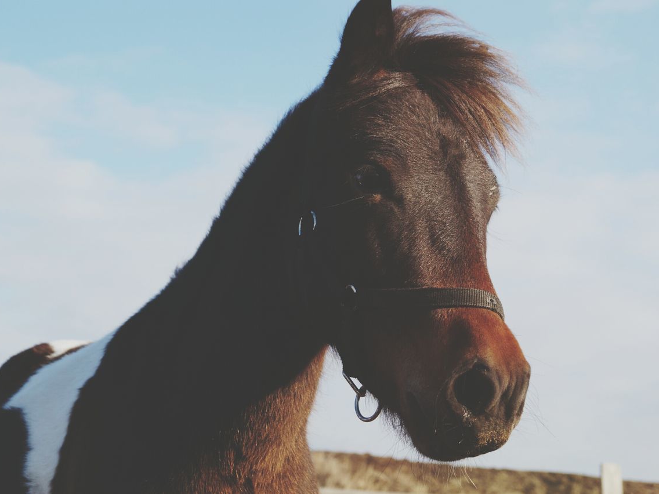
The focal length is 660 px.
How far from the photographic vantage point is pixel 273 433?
250 centimetres

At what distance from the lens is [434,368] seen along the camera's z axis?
2.04 meters

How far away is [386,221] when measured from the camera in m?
2.25

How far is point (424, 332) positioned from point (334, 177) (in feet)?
2.22

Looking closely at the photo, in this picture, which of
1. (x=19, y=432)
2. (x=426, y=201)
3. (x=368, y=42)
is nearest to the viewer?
(x=426, y=201)

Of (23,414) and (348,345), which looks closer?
(348,345)

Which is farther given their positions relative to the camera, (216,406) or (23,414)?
(23,414)

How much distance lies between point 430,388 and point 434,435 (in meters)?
0.16

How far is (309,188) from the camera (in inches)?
98.9

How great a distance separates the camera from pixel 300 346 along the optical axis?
255 cm

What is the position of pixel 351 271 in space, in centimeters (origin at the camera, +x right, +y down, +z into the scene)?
(8, 8, 233)

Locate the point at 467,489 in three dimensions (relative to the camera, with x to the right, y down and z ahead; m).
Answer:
(1.29, 2.26, 6.15)

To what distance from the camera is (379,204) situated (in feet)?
7.46

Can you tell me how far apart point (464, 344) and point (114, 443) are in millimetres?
1471

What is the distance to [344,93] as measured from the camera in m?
2.56

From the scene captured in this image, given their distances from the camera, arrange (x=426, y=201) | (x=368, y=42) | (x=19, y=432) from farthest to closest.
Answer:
1. (x=19, y=432)
2. (x=368, y=42)
3. (x=426, y=201)

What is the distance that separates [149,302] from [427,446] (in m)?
1.56

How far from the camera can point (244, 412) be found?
248cm

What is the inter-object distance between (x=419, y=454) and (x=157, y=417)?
101cm

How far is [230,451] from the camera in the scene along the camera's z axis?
246 centimetres

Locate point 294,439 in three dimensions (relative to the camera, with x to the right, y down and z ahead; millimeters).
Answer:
(-136, 757, 2613)

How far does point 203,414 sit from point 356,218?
941mm
